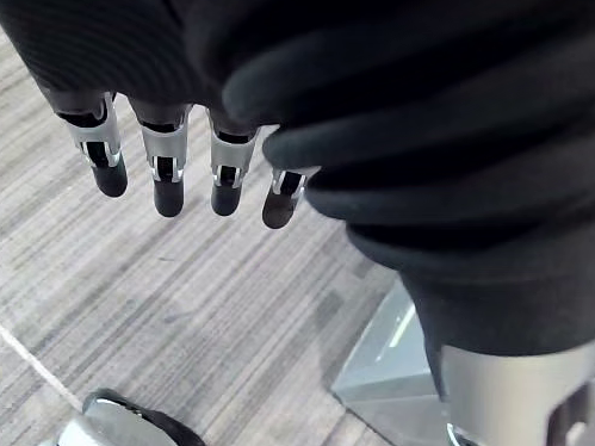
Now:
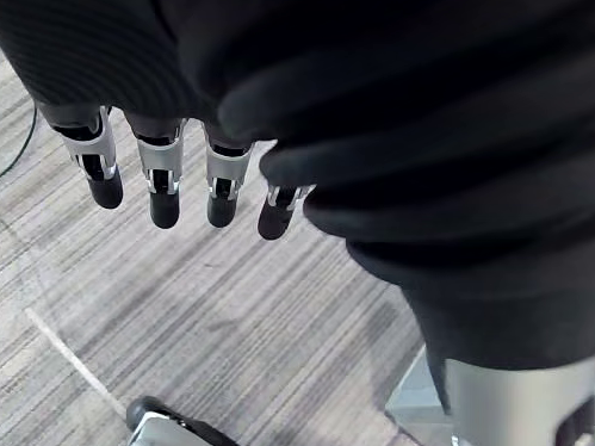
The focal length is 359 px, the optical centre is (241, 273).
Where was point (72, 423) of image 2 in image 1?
[27, 420]
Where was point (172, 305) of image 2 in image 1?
[128, 299]
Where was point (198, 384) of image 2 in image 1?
[154, 375]
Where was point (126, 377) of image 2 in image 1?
[83, 372]
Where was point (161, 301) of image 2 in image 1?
[117, 295]
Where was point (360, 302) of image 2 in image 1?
[309, 291]
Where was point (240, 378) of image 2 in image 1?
[196, 368]
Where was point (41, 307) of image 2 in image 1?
out of view
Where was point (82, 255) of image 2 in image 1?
[35, 253]
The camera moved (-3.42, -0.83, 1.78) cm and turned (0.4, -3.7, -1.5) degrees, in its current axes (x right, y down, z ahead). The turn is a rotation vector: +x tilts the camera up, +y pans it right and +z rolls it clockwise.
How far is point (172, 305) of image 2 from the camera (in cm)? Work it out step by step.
In image 1: (128, 299)
Lens distortion: small
Corrected for the turn = (128, 299) rotated by (-0.4, 3.7, 1.5) degrees = (152, 298)
Shift in x = 152 - 172 = -20 px
Pixels from centre = 152 - 241 = -89 px
Depth = (focal length * move right - pixels from centre * move ahead) / shift = (359 * (-3.42) - (-89) * 1.78) / (-20) = (-1227.78 - (-158.42)) / (-20) = -1069.36 / (-20) = 53.5 cm
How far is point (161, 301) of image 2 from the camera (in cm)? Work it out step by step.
In image 1: (117, 295)
Lens distortion: small
Corrected for the turn = (117, 295) rotated by (-0.4, 3.7, 1.5) degrees = (142, 294)
Shift in x = 142 - 161 = -19 px
Pixels from centre = 142 - 241 = -99 px
Depth = (focal length * move right - pixels from centre * move ahead) / shift = (359 * (-3.42) - (-99) * 1.78) / (-19) = (-1227.78 - (-176.22)) / (-19) = -1051.56 / (-19) = 55.3 cm
